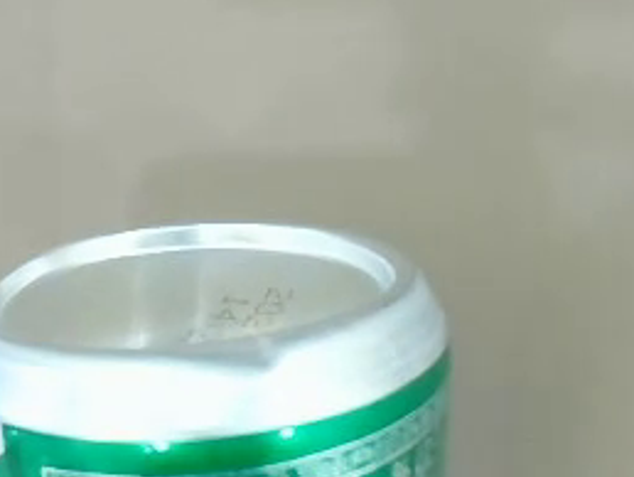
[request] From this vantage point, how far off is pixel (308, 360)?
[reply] Around 7.5cm.
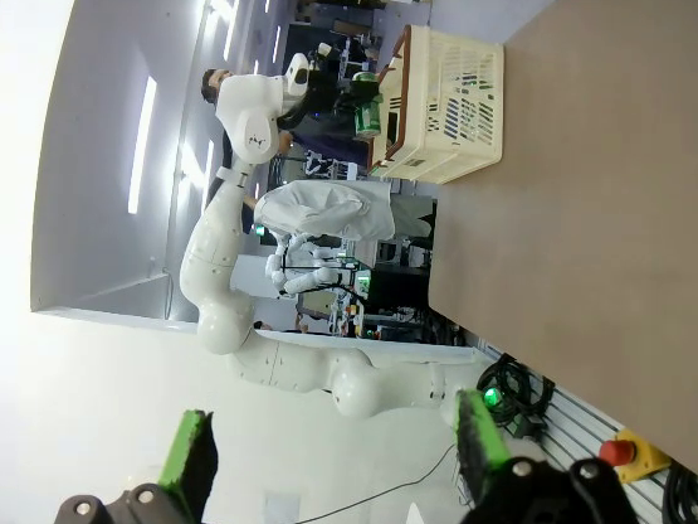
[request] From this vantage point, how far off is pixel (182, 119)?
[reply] Around 365.8cm.
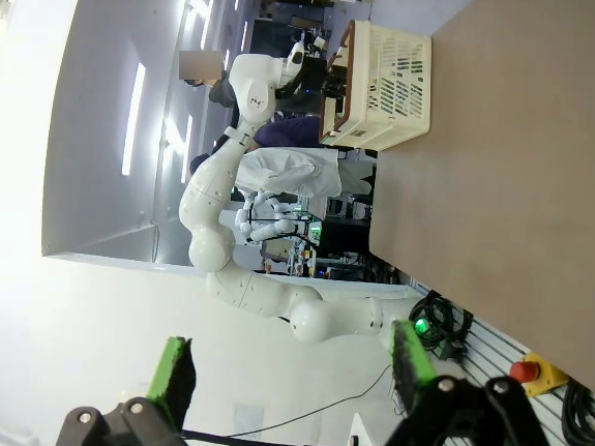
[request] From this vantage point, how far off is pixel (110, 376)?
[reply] Around 187.0cm.
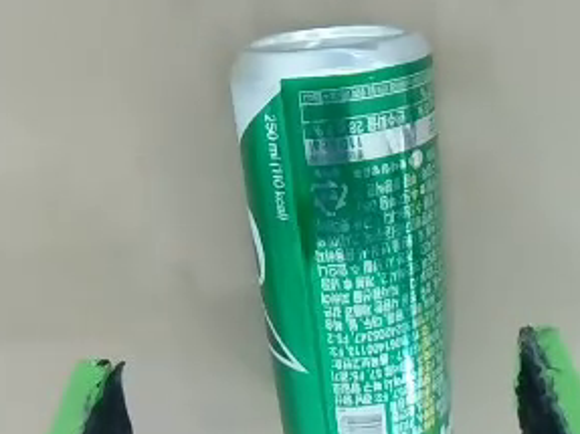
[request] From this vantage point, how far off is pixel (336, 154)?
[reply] Around 16.8cm.
